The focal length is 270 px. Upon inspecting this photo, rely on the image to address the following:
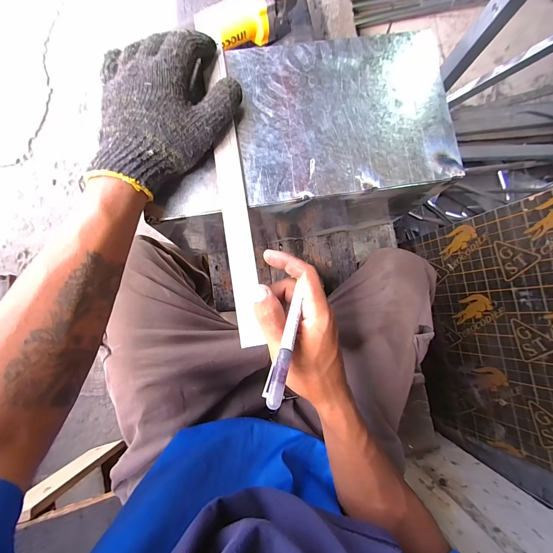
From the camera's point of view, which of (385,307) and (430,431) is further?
(430,431)

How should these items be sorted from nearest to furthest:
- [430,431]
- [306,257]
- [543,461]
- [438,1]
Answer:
[306,257], [543,461], [430,431], [438,1]

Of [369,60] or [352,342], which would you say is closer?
[369,60]

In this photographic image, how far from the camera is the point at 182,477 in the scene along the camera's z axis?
0.257m

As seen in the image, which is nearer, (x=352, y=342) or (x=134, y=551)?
(x=134, y=551)

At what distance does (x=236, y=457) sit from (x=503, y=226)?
0.679 metres

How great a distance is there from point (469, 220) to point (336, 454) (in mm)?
636

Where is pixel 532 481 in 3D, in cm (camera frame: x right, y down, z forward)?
(58.0, 46.5, 61.8)

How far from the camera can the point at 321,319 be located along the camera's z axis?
0.809ft

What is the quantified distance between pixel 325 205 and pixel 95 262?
0.364 m

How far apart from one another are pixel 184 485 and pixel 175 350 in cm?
15.2

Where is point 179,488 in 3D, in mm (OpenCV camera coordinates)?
(-87, 191, 246)

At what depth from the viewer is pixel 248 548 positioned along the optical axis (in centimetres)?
17.6

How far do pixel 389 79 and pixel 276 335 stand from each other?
1.012ft

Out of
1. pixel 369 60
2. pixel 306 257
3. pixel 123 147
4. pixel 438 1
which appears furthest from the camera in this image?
pixel 438 1

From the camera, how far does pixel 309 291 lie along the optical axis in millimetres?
255

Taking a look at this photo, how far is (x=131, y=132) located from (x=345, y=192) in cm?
20.8

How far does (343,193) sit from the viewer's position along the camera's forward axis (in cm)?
28.9

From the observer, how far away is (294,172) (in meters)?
0.289

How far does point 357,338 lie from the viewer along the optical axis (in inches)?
15.42

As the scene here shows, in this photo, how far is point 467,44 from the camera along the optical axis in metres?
0.729

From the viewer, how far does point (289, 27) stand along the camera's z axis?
0.511 meters

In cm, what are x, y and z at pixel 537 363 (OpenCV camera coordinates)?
(53.4, 17.7, 55.9)
